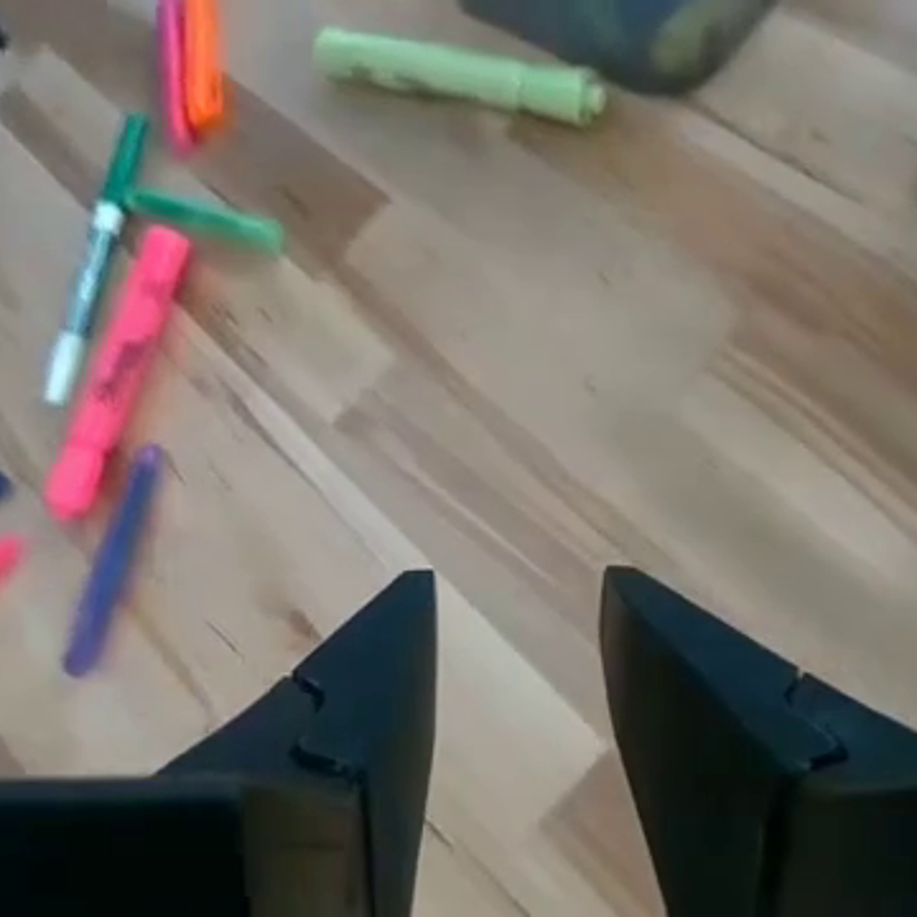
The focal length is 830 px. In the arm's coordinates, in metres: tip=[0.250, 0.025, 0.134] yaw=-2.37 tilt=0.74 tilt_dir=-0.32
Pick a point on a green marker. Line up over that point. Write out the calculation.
Green marker: pixel (561, 92)
Where the gripper would land: (682, 655)
Gap right in the picture ~ -0.027 m
Gap up in the picture ~ 0.193 m
Picture right, in the arm's axes = (cos(yaw), sin(yaw)) = (cos(-2.37), sin(-2.37)) = (-0.717, -0.697)
Picture up, in the arm's axes = (-sin(yaw), cos(yaw)) = (0.697, -0.717)
Move = gap right * picture right + gap up * picture up = -0.027 * (-0.717, -0.697) + 0.193 * (0.697, -0.717) = (0.154, -0.120) m
New position = tip + move = (0.250, 0.025) + (0.154, -0.120) = (0.404, -0.095) m
Distance to move = sqrt(0.154**2 + (-0.120)**2) = 0.195 m
Lined up before moving (within 0.02 m)? 0.195 >= 0.02, so no
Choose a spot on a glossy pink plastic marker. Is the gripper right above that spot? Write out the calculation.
Glossy pink plastic marker: pixel (131, 342)
Where the gripper would land: (682, 655)
Gap right in the picture ~ -0.200 m
Gap up in the picture ~ 0.122 m
Picture right, in the arm's axes = (cos(yaw), sin(yaw)) = (cos(-2.37), sin(-2.37)) = (-0.717, -0.697)
Picture up, in the arm's axes = (-sin(yaw), cos(yaw)) = (0.697, -0.717)
Move = gap right * picture right + gap up * picture up = -0.200 * (-0.717, -0.697) + 0.122 * (0.697, -0.717) = (0.228, 0.052) m
New position = tip + move = (0.250, 0.025) + (0.228, 0.052) = (0.478, 0.077) m
Distance to move = sqrt(0.228**2 + 0.052**2) = 0.234 m
Lined up (within 0.02 m)? 0.234 >= 0.02, so no
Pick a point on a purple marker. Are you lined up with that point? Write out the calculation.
Purple marker: pixel (108, 576)
Where the gripper would land: (682, 655)
Gap right in the picture ~ -0.204 m
Gap up in the picture ~ 0.030 m
Picture right, in the arm's axes = (cos(yaw), sin(yaw)) = (cos(-2.37), sin(-2.37)) = (-0.717, -0.697)
Picture up, in the arm's axes = (-sin(yaw), cos(yaw)) = (0.697, -0.717)
Move = gap right * picture right + gap up * picture up = -0.204 * (-0.717, -0.697) + 0.030 * (0.697, -0.717) = (0.167, 0.121) m
New position = tip + move = (0.250, 0.025) + (0.167, 0.121) = (0.417, 0.146) m
Distance to move = sqrt(0.167**2 + 0.121**2) = 0.206 m
Lined up (within 0.02 m)? 0.206 >= 0.02, so no
